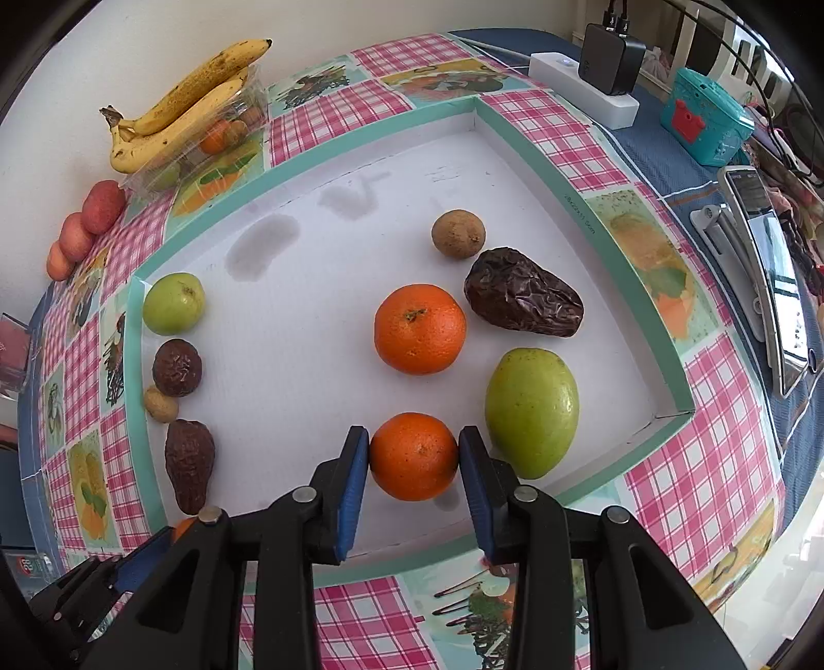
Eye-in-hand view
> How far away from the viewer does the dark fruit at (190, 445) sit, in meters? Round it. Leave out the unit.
0.13
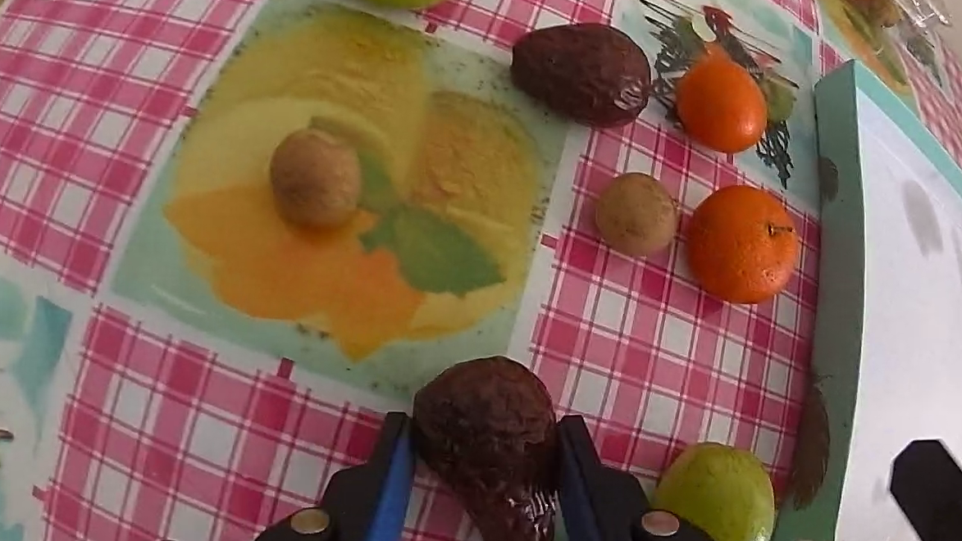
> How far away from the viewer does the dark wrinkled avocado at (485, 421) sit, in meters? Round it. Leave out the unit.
0.11
